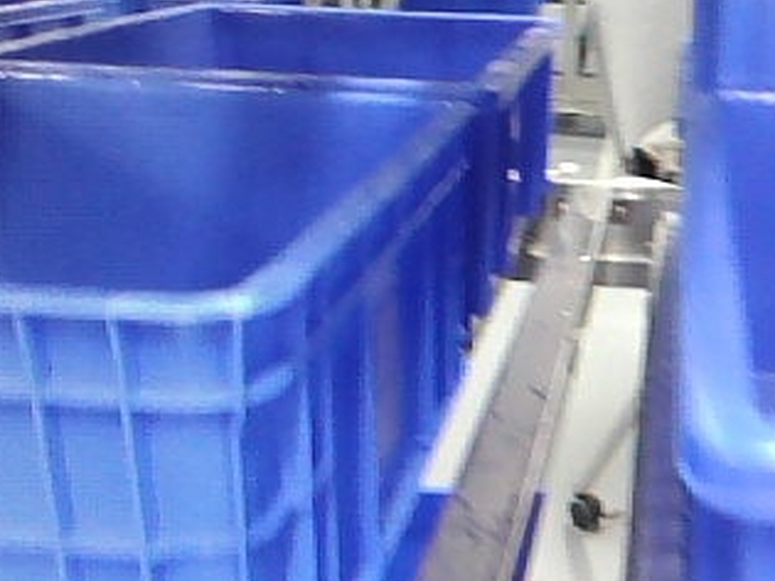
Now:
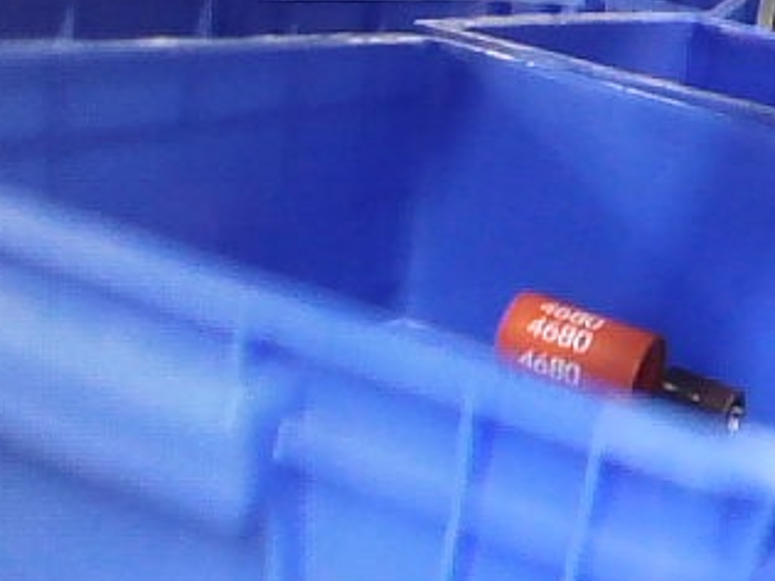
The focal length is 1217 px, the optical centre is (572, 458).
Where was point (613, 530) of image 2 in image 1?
[145, 374]
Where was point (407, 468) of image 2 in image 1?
out of view
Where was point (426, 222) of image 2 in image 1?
out of view
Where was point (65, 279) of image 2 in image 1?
out of view
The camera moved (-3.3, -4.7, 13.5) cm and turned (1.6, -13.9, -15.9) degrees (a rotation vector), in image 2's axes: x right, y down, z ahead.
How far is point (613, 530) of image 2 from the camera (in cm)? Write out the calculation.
Match in image 1: (145, 374)
Lens distortion: small
Without the rotation = (145, 374) rotated by (-1.6, 13.9, 15.9) degrees = (485, 343)
Shift in y = 343 − 530 = -187 px
Pixels from centre = 343 − 458 = -115 px
Depth = (focal length × move down − pixels from centre × move ahead) ÷ shift = (1217 × (-4.7) − (-115) × 13.5) ÷ (-187) = (-5719.9 − (-1552.5)) ÷ (-187) = -4167.4 ÷ (-187) = 22.3 cm
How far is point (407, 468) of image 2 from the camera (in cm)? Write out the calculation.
Match in image 1: out of view, so can't triangulate
Depth by eye ≈ 23.7 cm
